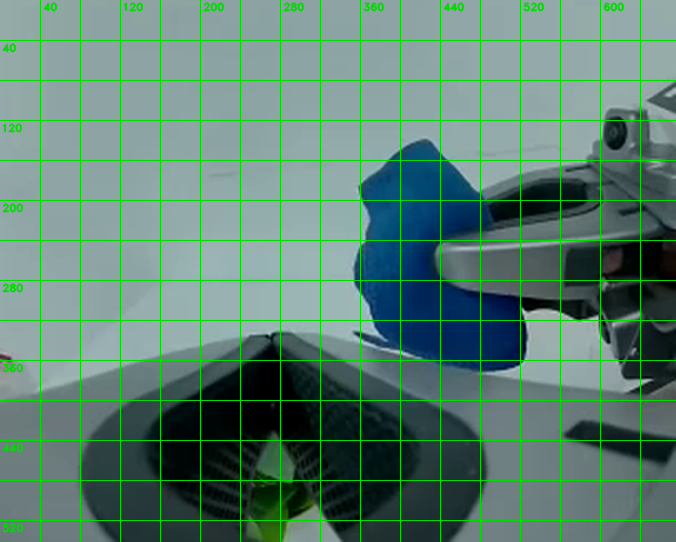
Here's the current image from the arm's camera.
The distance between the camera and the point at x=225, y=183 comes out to eighty-five centimetres.
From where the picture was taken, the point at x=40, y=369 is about one hundred centimetres away.
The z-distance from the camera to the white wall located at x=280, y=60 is seventy-five centimetres.
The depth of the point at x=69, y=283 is ninety centimetres.
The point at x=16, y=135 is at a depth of seventy-one centimetres.
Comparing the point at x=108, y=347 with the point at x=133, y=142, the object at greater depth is the point at x=133, y=142.
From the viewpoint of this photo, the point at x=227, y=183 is eighty-five centimetres away.
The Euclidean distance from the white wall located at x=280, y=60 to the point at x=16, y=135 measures ninety-three centimetres.
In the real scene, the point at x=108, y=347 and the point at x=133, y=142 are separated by fifty-eight centimetres, point to point.
